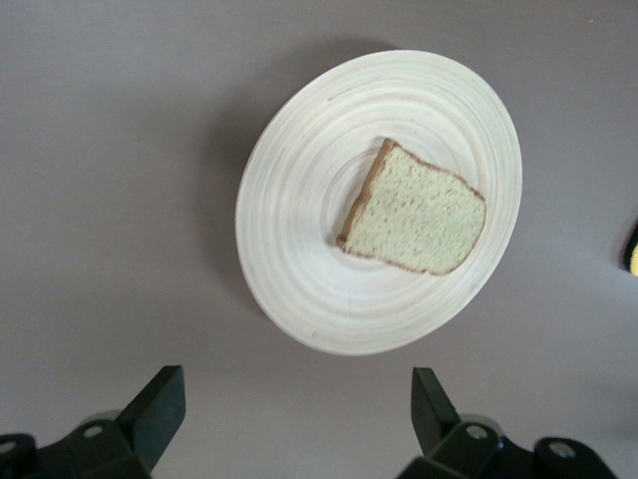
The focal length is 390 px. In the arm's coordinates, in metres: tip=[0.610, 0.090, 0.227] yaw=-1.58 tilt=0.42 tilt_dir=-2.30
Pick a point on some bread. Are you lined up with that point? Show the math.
Bread: at (415, 219)
Where the gripper would land: (238, 240)
Error right in the image ~ 0.184 m
Error up in the image ~ -0.004 m
Image right, in the arm's axes = (cos(yaw), sin(yaw)) = (cos(-1.58), sin(-1.58)) = (-0.009, -1.000)
Image up, in the arm's axes = (-sin(yaw), cos(yaw)) = (1.000, -0.009)
Move = error right * image right + error up * image up = 0.184 * (-0.009, -1.000) + (-0.004) * (1.000, -0.009) = (-0.006, -0.184) m
Goal = tip + move = (0.610, 0.090) + (-0.006, -0.184) = (0.604, -0.094) m
Length of the move = sqrt((-0.006)**2 + (-0.184)**2) = 0.184 m
Lined up (within 0.02 m)? 0.184 >= 0.02, so no
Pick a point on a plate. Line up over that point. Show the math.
Plate: at (342, 303)
Where the gripper would land: (238, 240)
Error right in the image ~ 0.108 m
Error up in the image ~ -0.096 m
Image right, in the arm's axes = (cos(yaw), sin(yaw)) = (cos(-1.58), sin(-1.58)) = (-0.009, -1.000)
Image up, in the arm's axes = (-sin(yaw), cos(yaw)) = (1.000, -0.009)
Move = error right * image right + error up * image up = 0.108 * (-0.009, -1.000) + (-0.096) * (1.000, -0.009) = (-0.097, -0.107) m
Goal = tip + move = (0.610, 0.090) + (-0.097, -0.107) = (0.513, -0.017) m
Length of the move = sqrt((-0.097)**2 + (-0.107)**2) = 0.144 m
Lined up before the move (within 0.02 m)? 0.144 >= 0.02, so no
